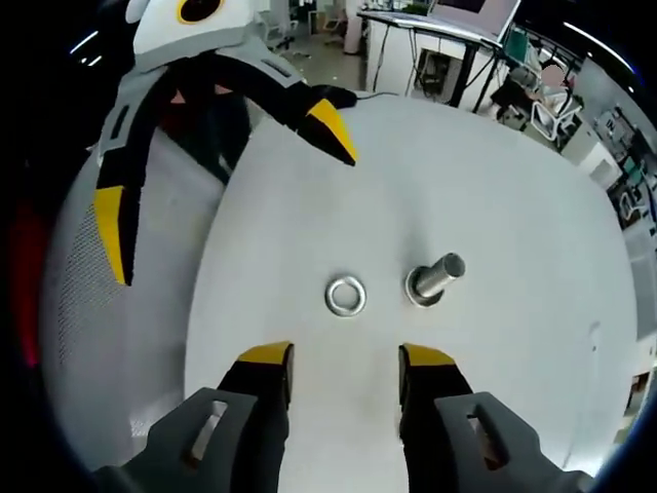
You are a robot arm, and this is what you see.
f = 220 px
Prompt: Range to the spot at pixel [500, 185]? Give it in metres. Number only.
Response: 0.243

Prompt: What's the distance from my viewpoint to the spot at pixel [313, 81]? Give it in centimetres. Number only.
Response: 191.9

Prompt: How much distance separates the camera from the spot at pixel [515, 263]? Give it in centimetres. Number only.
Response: 19.6

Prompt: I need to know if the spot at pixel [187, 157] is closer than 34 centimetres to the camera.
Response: Yes.

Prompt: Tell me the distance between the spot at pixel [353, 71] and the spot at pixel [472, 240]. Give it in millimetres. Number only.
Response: 2911

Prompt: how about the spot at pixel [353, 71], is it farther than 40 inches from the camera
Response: Yes.

